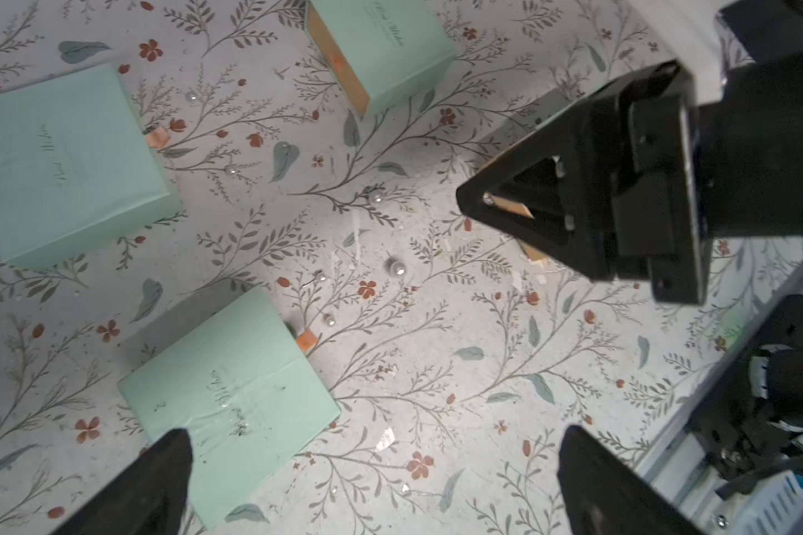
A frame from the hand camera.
Input: Tell me if the tool tip is pointed at the box at (374,29) with no more than 4.8 centimetres of miss. Write 1 for yes and 0 for no.
Output: 0
